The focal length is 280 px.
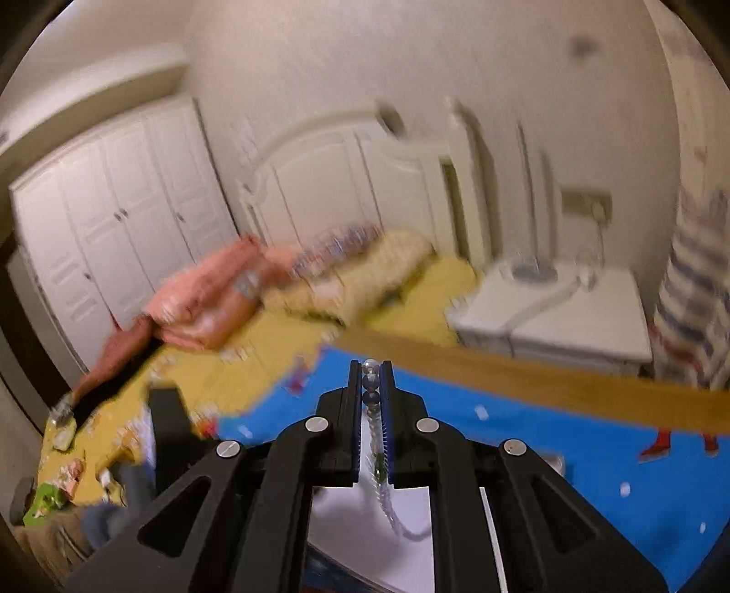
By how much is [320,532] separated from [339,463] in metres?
0.248

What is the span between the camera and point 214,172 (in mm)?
1886

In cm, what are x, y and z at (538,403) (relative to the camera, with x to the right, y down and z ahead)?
(20.3, 12.0, 27.4)

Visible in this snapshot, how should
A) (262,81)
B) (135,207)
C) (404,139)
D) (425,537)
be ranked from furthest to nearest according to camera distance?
(135,207), (262,81), (404,139), (425,537)

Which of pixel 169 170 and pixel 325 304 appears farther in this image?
pixel 169 170

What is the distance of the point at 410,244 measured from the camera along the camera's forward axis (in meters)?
1.016

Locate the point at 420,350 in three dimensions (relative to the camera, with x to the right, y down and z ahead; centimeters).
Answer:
(8.3, 7.5, 42.8)

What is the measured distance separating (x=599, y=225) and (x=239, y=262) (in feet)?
4.489

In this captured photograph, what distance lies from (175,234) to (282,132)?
1242 millimetres

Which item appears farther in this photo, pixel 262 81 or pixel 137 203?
pixel 137 203

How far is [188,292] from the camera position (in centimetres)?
96.2

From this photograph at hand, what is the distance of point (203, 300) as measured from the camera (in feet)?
3.106

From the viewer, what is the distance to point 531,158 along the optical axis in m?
0.684

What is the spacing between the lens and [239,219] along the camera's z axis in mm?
2058

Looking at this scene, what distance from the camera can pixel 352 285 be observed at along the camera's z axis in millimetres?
877

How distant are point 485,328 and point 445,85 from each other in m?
0.782

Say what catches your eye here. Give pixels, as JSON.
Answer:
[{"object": "white pearl necklace", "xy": [371, 368]}]

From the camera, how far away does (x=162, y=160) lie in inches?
60.00
